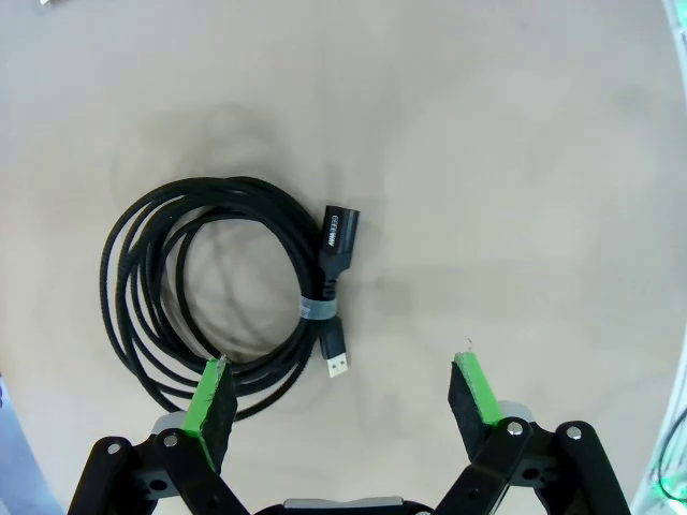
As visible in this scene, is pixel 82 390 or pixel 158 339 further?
pixel 82 390

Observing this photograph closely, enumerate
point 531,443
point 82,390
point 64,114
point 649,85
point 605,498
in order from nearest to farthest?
point 605,498 → point 531,443 → point 649,85 → point 64,114 → point 82,390

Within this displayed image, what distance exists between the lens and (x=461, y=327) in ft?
0.697

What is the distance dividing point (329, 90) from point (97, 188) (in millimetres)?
166

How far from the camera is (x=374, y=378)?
224 millimetres

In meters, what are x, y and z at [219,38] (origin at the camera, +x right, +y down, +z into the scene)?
(-0.073, -0.135, 0.197)

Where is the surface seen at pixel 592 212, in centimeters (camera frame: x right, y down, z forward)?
(14.4, -3.0, 19.1)

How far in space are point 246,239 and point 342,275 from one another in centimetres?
5.9

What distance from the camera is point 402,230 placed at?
8.13 inches

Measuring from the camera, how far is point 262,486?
25.2cm

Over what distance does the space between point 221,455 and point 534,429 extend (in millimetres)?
97

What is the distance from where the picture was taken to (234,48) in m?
0.198

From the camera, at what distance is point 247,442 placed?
24.5cm

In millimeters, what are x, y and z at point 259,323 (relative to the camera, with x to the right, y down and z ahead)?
(-49, 35, 226)

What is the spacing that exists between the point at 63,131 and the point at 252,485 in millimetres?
295

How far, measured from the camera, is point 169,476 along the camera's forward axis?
0.088 m

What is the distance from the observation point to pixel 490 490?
7.2 centimetres

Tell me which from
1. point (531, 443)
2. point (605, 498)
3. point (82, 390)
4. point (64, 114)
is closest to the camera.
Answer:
point (605, 498)

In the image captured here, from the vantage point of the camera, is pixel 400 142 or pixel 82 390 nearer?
pixel 400 142

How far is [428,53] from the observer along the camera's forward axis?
18.7 centimetres

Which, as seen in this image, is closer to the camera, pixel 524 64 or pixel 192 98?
pixel 524 64

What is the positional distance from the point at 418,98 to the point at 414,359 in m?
0.147

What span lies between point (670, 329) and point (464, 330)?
0.514ft
